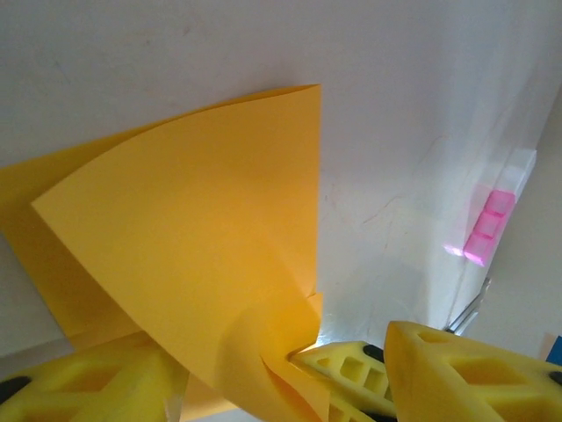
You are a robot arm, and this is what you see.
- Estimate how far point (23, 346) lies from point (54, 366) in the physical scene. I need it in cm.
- 2.5cm
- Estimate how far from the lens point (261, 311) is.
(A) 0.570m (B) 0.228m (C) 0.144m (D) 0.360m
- C
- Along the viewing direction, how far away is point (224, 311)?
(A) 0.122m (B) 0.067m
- A
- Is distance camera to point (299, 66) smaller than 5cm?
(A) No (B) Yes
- A
